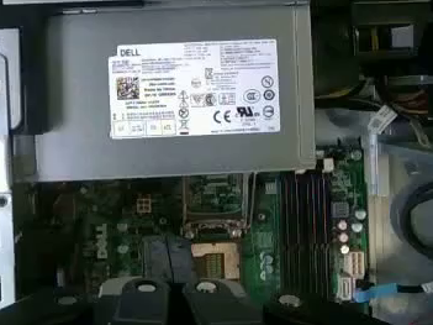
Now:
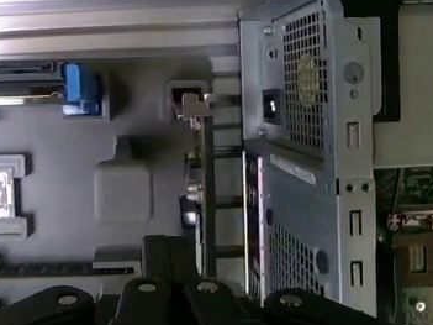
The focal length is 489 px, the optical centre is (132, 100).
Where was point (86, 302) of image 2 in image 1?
on the gripper
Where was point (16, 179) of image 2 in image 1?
out of view
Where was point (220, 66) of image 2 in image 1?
hidden
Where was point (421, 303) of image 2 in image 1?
hidden
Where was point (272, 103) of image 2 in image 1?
hidden
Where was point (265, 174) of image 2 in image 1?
hidden
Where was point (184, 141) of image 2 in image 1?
out of view
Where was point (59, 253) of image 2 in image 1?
out of view
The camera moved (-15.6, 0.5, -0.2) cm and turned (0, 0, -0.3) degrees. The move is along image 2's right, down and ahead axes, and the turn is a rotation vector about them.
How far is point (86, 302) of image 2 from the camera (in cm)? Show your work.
In image 1: it moves with the camera, so can't triangulate
Estimated depth ≈ 10.5 cm
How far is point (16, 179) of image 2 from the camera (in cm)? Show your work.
In image 1: out of view, so can't triangulate
Estimated depth ≈ 37.1 cm
